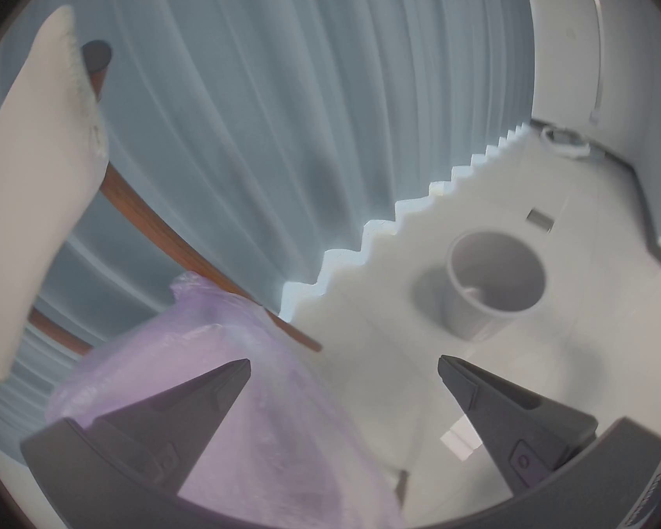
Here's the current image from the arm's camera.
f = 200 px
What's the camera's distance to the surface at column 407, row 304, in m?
0.608 m.
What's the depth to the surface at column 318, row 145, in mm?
424 mm.
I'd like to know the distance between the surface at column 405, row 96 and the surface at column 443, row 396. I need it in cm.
87.7 cm.
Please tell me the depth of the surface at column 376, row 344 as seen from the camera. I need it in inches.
22.1 in.
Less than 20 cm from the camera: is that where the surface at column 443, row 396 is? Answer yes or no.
No.
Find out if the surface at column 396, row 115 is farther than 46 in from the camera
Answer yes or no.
No.
